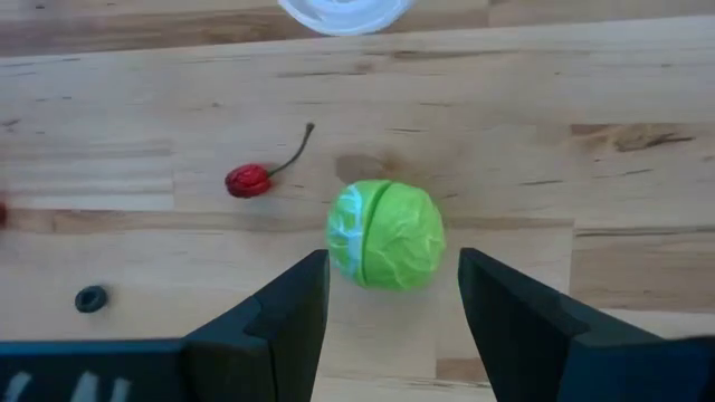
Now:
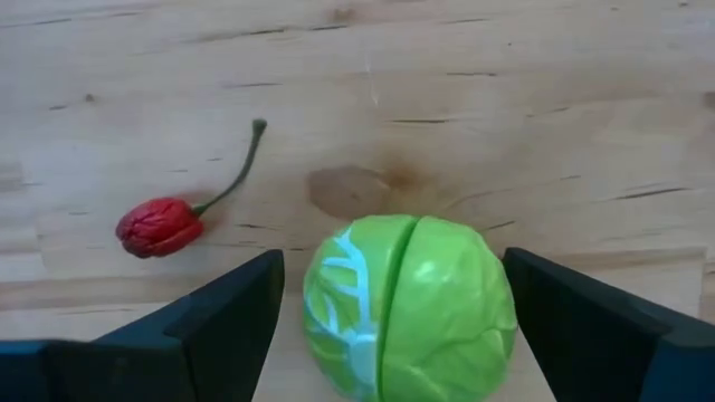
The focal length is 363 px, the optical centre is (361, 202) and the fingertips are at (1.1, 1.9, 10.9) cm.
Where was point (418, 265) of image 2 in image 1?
[387, 202]
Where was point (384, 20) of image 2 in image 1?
[387, 71]
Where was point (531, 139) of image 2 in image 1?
[467, 145]
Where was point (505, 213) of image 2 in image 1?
[453, 189]
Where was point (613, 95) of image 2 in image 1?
[516, 122]
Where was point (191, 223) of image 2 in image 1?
[267, 178]
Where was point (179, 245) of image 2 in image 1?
[259, 190]
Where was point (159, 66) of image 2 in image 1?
[257, 89]
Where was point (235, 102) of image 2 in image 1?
[297, 112]
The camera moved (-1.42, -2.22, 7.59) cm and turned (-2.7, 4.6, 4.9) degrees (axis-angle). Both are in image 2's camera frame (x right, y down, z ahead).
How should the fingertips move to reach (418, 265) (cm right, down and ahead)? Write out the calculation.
Match in image 1: (387, 202)
Lens distortion: small
Without the rotation = (387, 202) rotated by (2.7, -4.6, -4.9) degrees = (357, 184)
Parallax in y = 184 − 265 = -81 px
Pixels from centre = 184 − 202 = -18 px
Depth = (focal length × move down − pixels from centre × move ahead) / parallax = (363 × (-2.22) − (-18) × 7.59) / (-81) = (-805.86 − (-136.62)) / (-81) = -669.24 / (-81) = 8.3 cm
Right of the camera = (x − centre x) × depth / focal length = (418 − 361) × 8.3 / 363 = 1.3 cm
Down from the camera = (y − centre y) × depth / focal length = (265 − 202) × 8.3 / 363 = 1.4 cm
Offset = (right, down, depth) − fingertips = (1.3, 1.4, 8.3) − (1.1, 1.9, 10.9) = (0.2, -0.5, -2.6) cm
Between the fingers? maybe
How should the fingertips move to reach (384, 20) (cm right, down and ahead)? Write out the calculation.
Match in image 1: (387, 71)
Lens distortion: small
Without the rotation = (387, 71) rotated by (2.7, -4.6, -4.9) degrees = (346, 51)
Parallax in x = 346 − 384 = -38 px
Pixels from centre = 346 − 361 = -15 px
Depth = (focal length × move right − pixels from centre × move ahead) / parallax = (363 × (-1.42) − (-15) × 7.59) / (-38) = (-515.46 − (-113.85)) / (-38) = -401.61 / (-38) = 10.6 cm
Right of the camera = (x − centre x) × depth / focal length = (384 − 361) × 10.6 / 363 = 0.7 cm
Down from the camera = (y − centre y) × depth / focal length = (20 − 202) × 10.6 / 363 = -5.3 cm
Offset = (right, down, depth) − fingertips = (0.7, -5.3, 10.6) − (1.1, 1.9, 10.9) = (-0.4, -7.2, -0.3) cm
Between the fingers? no
